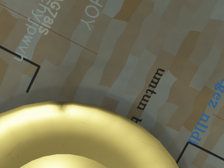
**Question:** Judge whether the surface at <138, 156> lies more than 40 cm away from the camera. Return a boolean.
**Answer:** False

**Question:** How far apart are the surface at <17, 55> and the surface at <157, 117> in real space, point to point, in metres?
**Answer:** Looks like 0.114 m.

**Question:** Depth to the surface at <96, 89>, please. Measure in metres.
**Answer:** The camera is 0.209 m from the surface at <96, 89>.

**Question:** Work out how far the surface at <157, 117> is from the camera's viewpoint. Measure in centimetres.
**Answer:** It's 21.3 cm away.

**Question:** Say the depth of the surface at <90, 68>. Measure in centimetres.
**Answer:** Roughly 20.7 cm from the viewpoint.

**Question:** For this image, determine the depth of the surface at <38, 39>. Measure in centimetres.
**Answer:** Around 20.4 cm.

